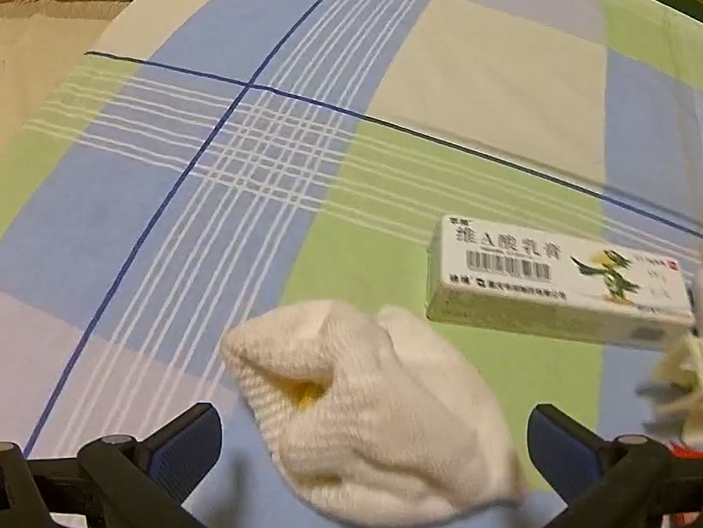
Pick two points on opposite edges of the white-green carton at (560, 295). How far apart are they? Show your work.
Real size: about 4.6 cm
Edges: (555, 336), (568, 236)
Size in the image = sqrt((568 - 555)^2 + (336 - 236)^2) = 101 px
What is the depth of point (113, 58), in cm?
30.3
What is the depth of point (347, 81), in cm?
31.1
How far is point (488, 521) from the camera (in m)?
0.19
